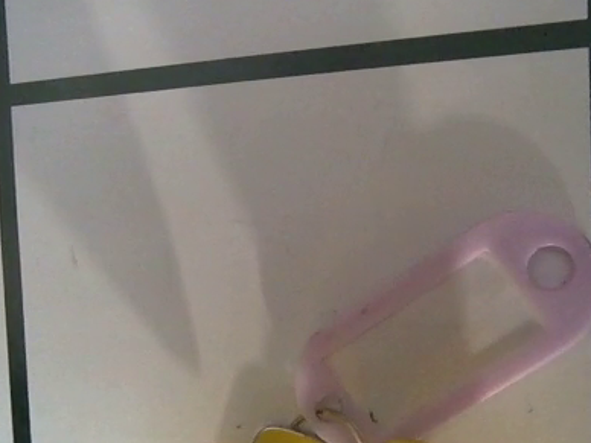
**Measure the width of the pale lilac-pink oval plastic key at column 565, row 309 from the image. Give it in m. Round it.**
I'd say 0.02 m.

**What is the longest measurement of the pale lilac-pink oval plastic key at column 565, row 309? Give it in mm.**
50 mm or so.

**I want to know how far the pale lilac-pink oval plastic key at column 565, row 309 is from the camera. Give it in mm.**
87 mm.

